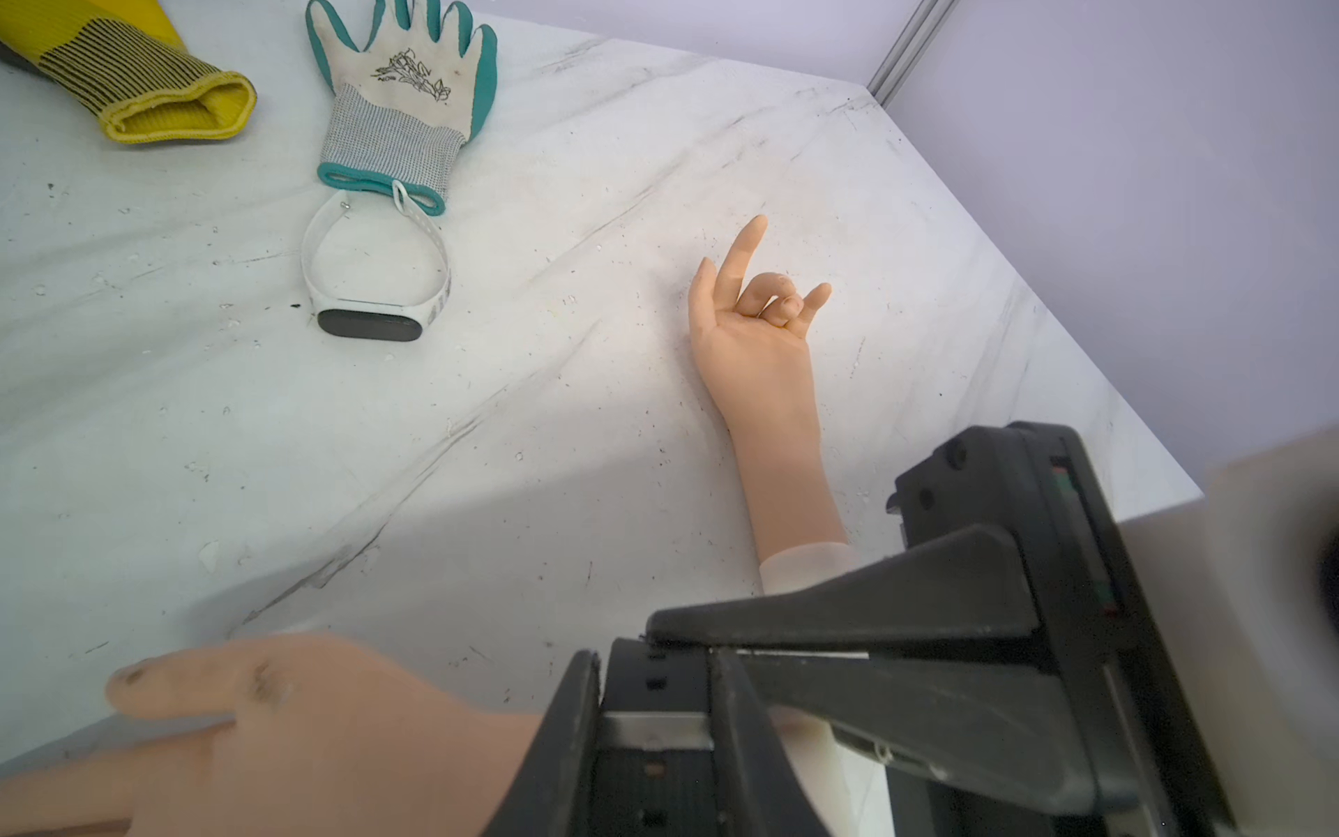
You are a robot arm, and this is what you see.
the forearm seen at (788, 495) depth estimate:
0.246 m
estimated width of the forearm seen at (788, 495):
0.044 m
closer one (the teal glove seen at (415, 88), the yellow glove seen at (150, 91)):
The yellow glove
